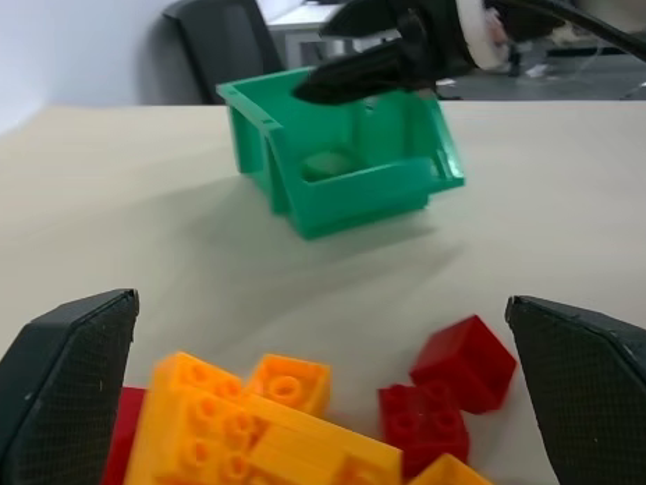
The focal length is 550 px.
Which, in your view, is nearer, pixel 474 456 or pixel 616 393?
pixel 616 393

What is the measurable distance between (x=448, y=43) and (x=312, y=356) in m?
0.18

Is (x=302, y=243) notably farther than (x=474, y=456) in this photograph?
Yes

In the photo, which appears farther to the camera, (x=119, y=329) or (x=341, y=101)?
(x=341, y=101)

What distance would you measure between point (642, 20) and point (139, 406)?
0.949ft

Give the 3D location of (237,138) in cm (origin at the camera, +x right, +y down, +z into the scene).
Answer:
(-7.5, -9.0, 47.9)

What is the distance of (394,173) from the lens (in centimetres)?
37.6

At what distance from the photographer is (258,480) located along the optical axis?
0.585 ft

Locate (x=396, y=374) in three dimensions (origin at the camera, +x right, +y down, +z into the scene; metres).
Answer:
(0.034, 0.062, 0.256)

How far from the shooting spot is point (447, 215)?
1.295ft

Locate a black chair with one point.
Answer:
[229, 32]

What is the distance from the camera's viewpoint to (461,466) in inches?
7.43

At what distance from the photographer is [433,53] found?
30.9 cm

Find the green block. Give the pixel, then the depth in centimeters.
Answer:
(327, 162), 48.9 centimeters

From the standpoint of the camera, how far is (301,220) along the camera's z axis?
1.224ft

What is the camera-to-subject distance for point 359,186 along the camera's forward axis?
37.0 centimetres

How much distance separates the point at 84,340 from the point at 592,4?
0.30 meters

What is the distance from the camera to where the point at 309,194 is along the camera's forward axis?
364mm

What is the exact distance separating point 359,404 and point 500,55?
7.58 inches
